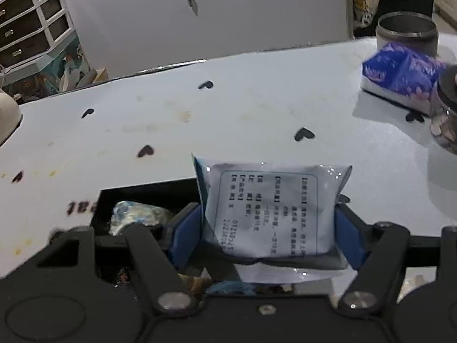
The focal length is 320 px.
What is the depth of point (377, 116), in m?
0.436
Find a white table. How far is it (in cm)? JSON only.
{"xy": [221, 117], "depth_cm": 49.3}
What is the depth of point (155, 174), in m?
0.421
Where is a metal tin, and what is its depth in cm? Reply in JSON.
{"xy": [406, 34], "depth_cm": 47.7}
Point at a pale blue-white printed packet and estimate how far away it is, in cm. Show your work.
Location: (270, 208)
Endpoints: (268, 260), (273, 165)
Apparent size = sqrt((273 - 268)**2 + (260 - 165)**2) = 95 px
True size ~ 4.0 cm
Depth = focal length * true size / apparent size = 320 * 4.0 / 95 = 13.5 cm
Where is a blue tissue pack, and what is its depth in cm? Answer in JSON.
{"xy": [402, 76], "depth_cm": 41.9}
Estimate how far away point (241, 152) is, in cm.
42.8
